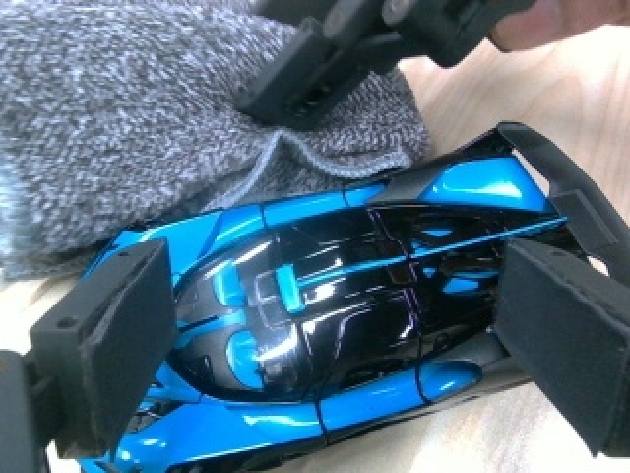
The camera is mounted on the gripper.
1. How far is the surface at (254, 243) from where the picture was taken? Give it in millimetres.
110
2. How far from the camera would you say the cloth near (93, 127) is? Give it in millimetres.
107
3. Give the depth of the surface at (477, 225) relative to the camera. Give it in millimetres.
115
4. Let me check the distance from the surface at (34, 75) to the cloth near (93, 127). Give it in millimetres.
17
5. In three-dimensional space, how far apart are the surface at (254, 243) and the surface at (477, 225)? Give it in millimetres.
59
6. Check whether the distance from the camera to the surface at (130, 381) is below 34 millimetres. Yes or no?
No.
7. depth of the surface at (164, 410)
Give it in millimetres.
93
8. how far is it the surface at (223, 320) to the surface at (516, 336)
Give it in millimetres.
64
